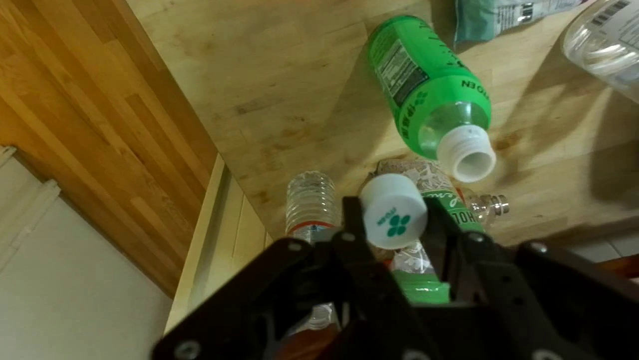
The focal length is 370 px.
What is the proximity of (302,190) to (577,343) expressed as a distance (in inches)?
13.88

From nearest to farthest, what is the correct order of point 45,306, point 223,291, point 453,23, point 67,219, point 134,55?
point 223,291 < point 453,23 < point 134,55 < point 45,306 < point 67,219

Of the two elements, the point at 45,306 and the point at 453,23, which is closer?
the point at 453,23

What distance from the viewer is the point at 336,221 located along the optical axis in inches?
16.33

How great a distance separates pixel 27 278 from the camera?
1320 mm

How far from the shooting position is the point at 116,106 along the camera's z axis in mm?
1324

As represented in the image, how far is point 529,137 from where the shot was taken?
1.501 ft

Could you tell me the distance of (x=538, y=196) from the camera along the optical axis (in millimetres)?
524

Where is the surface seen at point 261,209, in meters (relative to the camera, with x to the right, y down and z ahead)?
(-0.083, 0.039, 0.502)

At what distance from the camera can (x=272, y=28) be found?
0.357m

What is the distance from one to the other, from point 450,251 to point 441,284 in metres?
0.197

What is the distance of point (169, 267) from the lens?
1.899m

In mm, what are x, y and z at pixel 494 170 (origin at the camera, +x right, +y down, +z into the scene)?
(230, -15, 488)

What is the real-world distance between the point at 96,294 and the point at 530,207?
169.9 cm

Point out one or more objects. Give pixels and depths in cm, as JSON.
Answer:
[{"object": "lid", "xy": [393, 212], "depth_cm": 15.7}]

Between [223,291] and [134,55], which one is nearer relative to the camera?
[223,291]

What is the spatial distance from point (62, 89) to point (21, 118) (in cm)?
22.0

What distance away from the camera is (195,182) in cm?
155.7
